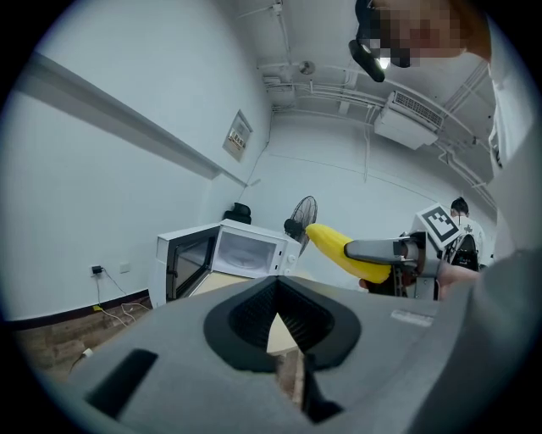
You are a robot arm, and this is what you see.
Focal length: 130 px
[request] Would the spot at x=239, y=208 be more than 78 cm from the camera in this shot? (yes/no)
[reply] Yes.
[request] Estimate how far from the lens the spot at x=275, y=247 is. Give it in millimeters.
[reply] 653 mm or so.
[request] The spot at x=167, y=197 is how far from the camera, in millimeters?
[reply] 953 mm or so.
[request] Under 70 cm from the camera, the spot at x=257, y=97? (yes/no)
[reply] No.
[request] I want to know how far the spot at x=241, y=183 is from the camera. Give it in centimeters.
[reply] Approximately 192.5 cm.
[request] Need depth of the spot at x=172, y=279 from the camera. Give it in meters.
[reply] That's 0.249 m.
